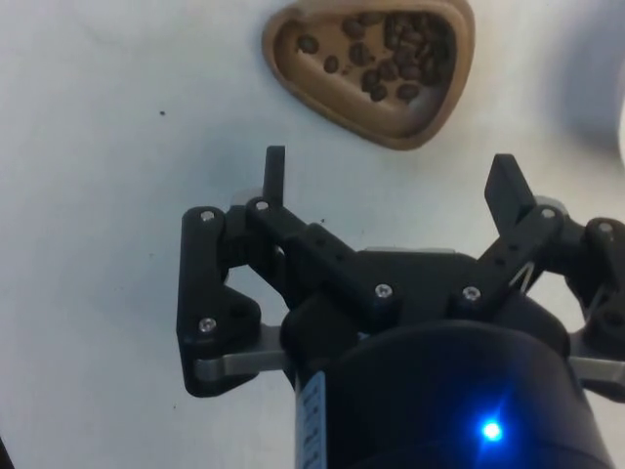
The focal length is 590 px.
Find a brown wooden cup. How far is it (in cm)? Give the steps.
Pixel: (371, 69)
Endpoints: (274, 74), (467, 74)
Size in pixels = 467 - 274 = 193 px
Actual size ≈ 8.9 cm
Depth = focal length * actual size / size in pixels = 590 * 8.9 / 193 = 27.2 cm
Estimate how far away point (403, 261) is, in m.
0.152
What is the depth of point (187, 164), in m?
0.340
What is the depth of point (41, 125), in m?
0.333
